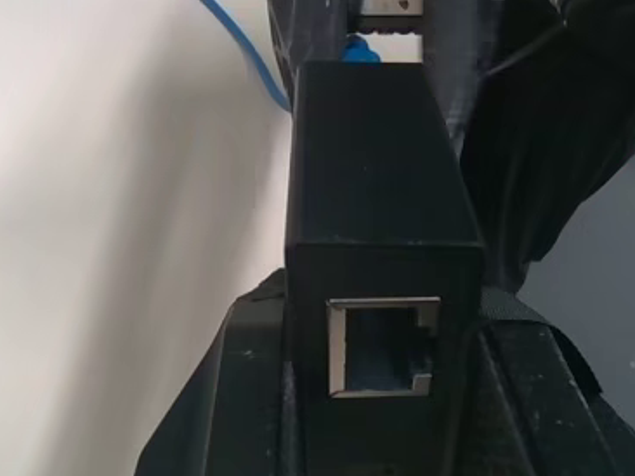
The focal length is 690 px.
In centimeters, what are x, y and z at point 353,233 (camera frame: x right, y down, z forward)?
(0.4, 0.0, 6.9)

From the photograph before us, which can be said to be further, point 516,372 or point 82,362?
point 82,362

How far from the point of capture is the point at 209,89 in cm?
34.3

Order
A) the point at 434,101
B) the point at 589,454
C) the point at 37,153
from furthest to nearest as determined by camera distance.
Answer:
the point at 37,153
the point at 434,101
the point at 589,454

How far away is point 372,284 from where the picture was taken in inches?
2.72

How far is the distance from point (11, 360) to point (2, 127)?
0.112 m

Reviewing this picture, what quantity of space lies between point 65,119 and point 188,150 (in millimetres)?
53

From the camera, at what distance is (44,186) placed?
0.258 meters

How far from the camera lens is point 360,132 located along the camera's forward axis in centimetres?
8.6

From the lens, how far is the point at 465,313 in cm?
7.1

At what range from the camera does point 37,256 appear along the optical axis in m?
0.233

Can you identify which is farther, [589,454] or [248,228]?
[248,228]

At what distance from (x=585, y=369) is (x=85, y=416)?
6.43 inches

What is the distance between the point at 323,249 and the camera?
0.068 meters

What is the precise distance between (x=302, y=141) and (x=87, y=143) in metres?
0.221

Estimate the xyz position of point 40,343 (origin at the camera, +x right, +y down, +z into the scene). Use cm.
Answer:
(-8.5, 3.2, 21.0)

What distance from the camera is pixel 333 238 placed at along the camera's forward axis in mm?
68

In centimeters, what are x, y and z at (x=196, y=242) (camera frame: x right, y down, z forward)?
(-4.7, 0.2, 26.7)

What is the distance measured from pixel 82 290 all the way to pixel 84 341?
0.068 feet

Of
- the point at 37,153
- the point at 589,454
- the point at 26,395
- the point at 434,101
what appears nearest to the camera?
the point at 589,454

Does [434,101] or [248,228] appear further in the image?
[248,228]

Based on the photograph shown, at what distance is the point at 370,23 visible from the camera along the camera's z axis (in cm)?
16.5

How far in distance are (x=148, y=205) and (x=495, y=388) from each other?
0.221m
